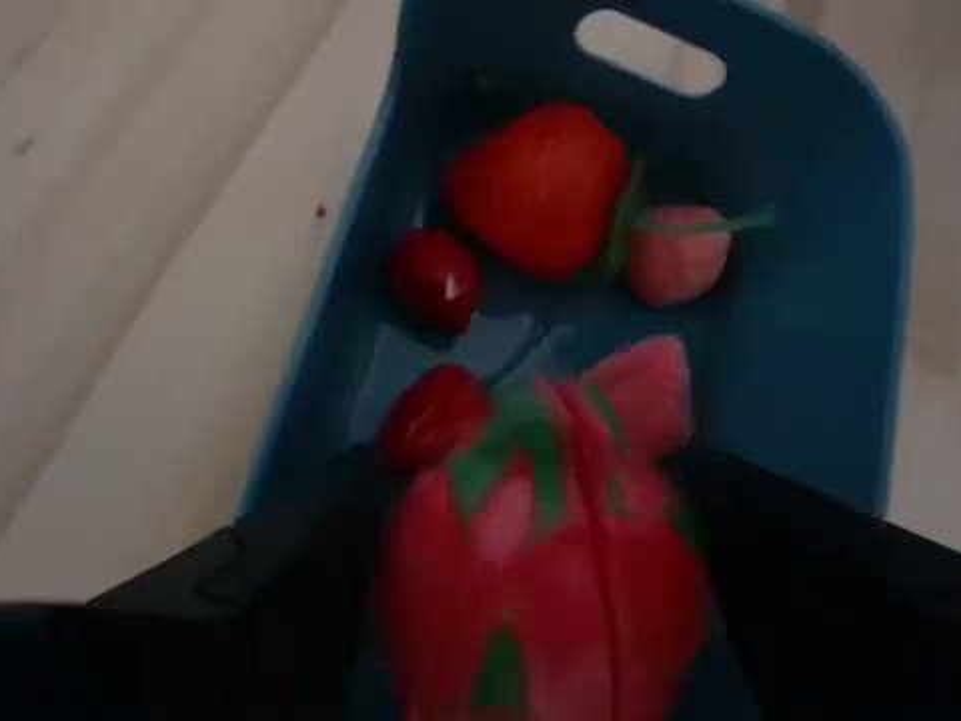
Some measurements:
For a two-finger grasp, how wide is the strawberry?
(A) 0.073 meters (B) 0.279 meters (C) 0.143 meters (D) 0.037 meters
D
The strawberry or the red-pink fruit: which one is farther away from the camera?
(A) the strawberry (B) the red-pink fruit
A
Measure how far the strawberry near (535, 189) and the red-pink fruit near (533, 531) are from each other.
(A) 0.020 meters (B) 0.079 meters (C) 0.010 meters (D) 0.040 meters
B
